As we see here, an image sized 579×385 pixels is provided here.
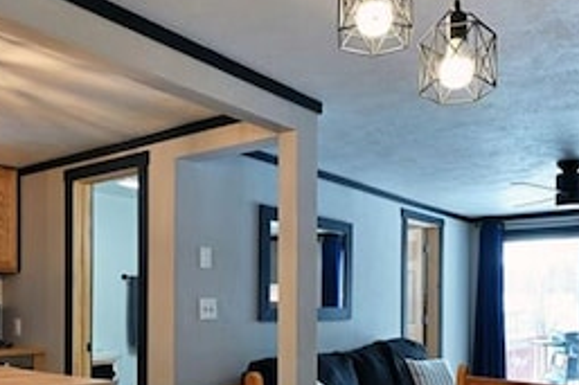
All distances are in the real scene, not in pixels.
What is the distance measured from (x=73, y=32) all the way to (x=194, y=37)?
1.71 ft

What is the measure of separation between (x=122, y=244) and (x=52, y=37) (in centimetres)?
433

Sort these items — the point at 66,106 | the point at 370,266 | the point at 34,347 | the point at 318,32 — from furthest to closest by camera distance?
1. the point at 370,266
2. the point at 34,347
3. the point at 66,106
4. the point at 318,32

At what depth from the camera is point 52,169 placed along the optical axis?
4.55 m

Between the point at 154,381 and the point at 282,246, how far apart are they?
1187mm

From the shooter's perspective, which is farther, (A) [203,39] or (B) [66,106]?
(B) [66,106]

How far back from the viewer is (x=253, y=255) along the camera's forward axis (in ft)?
13.6

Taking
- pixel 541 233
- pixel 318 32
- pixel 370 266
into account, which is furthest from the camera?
pixel 541 233

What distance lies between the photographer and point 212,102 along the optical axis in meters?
2.75

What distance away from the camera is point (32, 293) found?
4561 mm

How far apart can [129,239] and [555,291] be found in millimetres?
4579

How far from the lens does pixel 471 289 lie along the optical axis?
284 inches

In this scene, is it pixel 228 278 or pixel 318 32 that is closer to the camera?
pixel 318 32

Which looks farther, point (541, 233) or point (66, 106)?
point (541, 233)

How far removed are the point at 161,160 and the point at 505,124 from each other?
198cm

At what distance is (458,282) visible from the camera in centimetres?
697

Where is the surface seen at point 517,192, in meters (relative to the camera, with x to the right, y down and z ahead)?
(2.03, 0.02, 5.58)

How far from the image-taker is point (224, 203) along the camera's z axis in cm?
397

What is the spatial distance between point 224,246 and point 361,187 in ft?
5.96

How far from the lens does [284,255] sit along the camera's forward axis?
3.04 meters

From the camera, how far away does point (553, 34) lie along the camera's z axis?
2441 millimetres

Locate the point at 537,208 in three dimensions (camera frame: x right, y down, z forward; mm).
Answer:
(2553, 181, 6422)

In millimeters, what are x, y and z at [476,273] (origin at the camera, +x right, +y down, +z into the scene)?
(2188, 960, 7207)
